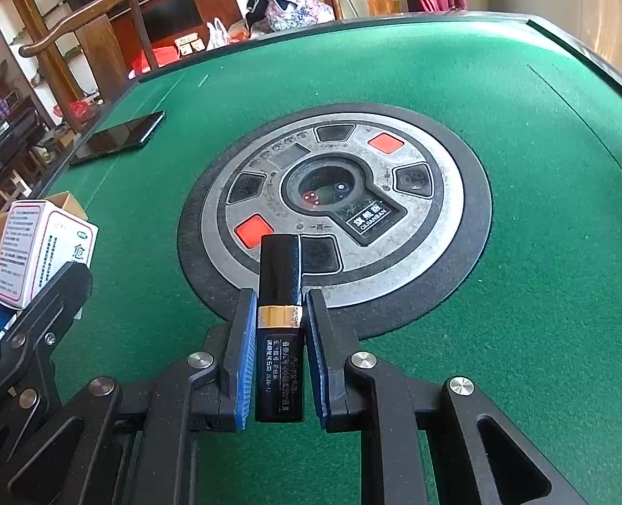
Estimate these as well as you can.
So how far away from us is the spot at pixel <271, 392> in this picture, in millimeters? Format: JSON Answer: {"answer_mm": 104}
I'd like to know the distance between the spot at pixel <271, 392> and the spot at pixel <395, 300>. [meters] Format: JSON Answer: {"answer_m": 0.085}
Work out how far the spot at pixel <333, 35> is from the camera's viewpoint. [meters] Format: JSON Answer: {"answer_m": 0.430}
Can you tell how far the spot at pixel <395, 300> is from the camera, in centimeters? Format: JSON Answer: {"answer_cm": 16.3}
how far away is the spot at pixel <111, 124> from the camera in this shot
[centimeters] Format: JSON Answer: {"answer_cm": 41.7}
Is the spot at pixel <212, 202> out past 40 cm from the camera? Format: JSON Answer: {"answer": false}
